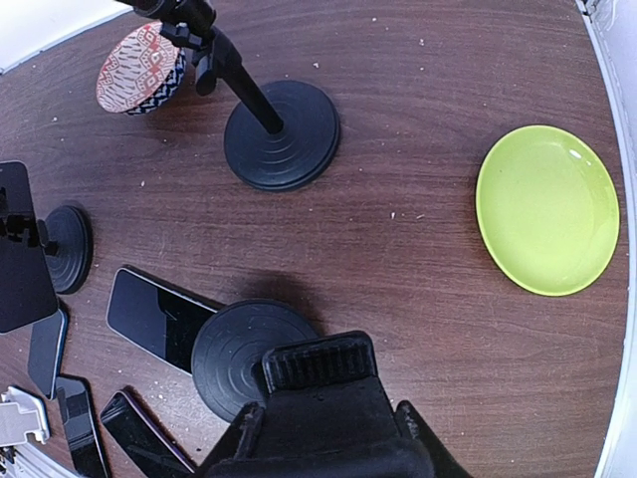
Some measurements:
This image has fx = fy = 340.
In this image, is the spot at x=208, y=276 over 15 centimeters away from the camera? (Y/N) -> Y.
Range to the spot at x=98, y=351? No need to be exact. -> 32 centimeters.
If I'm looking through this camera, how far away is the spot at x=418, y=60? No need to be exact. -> 30 centimeters.
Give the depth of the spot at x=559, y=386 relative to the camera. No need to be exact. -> 24 centimeters.
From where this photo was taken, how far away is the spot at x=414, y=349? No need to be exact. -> 27 centimeters.
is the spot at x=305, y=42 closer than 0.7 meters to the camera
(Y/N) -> Y.
